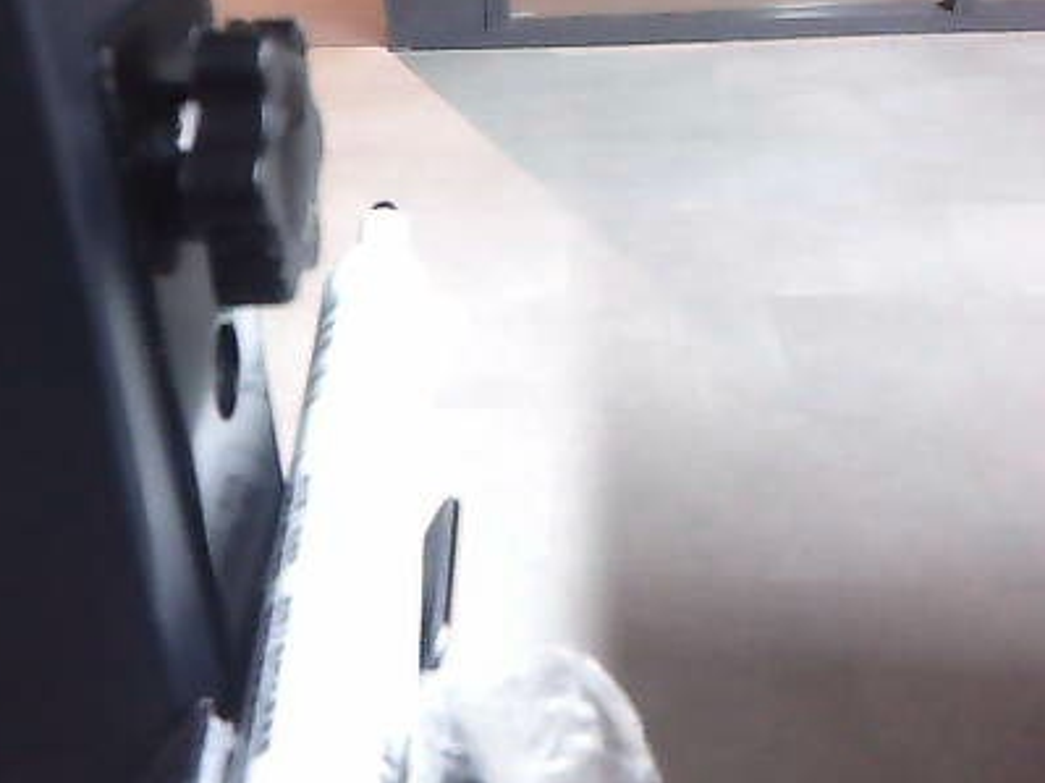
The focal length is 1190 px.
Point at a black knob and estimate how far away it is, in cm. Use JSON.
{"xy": [247, 116], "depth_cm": 8.6}
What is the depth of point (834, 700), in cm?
116.4
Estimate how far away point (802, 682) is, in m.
1.187
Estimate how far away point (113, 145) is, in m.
0.083
